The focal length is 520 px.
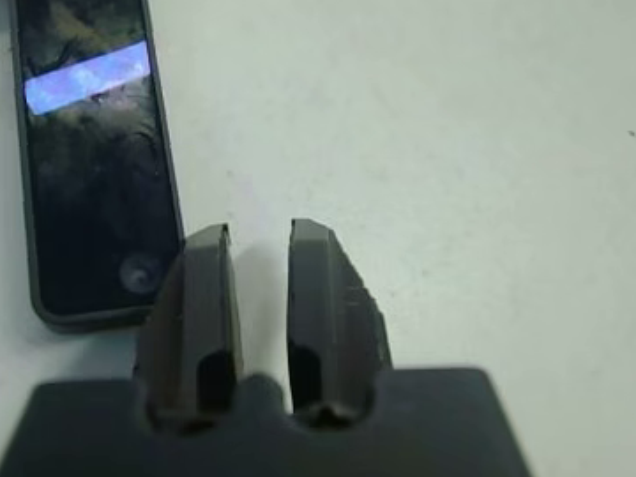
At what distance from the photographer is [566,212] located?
0.17 metres

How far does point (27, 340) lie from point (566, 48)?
19.3cm

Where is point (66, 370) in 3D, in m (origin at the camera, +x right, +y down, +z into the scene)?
(-0.049, 0.026, 0.097)

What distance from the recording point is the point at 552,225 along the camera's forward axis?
0.16m

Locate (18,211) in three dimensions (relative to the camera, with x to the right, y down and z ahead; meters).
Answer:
(-0.061, -0.006, 0.102)

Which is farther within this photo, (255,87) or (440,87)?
(440,87)

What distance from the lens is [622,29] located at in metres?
0.21

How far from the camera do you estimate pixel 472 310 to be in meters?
0.14

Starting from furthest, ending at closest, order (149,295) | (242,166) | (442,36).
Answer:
(442,36) → (242,166) → (149,295)

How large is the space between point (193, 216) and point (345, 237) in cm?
3.9

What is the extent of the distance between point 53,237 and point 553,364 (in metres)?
0.13

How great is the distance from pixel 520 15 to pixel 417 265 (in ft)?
0.35

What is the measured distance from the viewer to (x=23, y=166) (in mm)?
98

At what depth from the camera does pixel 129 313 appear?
0.10 metres

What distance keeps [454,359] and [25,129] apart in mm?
111

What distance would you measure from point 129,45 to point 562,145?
13.6cm

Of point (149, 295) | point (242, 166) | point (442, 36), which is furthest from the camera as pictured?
point (442, 36)

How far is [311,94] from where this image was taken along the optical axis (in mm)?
144

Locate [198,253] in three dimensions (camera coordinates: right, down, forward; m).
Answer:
(-0.022, 0.003, 0.093)

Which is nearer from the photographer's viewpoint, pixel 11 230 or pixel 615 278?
pixel 11 230

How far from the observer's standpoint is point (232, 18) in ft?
0.47

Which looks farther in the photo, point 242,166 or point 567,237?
point 567,237

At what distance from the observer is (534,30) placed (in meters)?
0.19
